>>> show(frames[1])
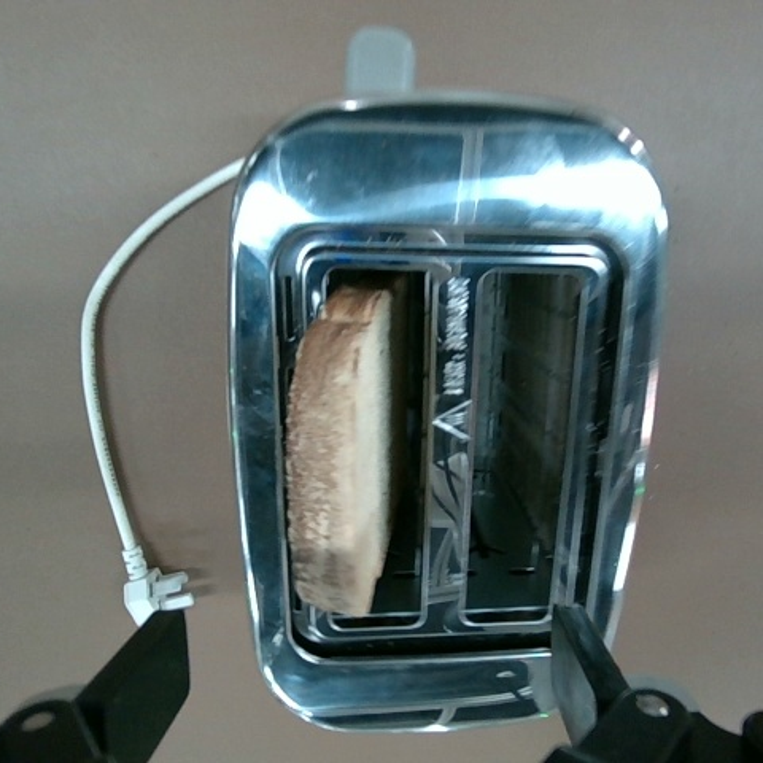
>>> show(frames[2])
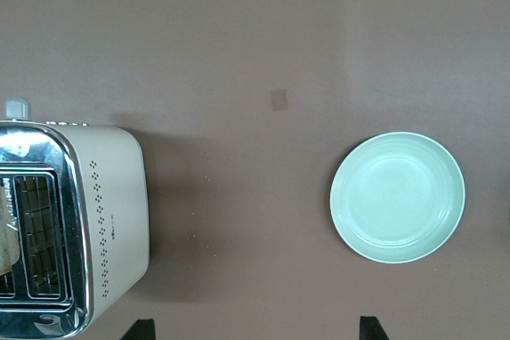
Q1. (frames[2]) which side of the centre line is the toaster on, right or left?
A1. left

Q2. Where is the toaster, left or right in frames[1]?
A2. right

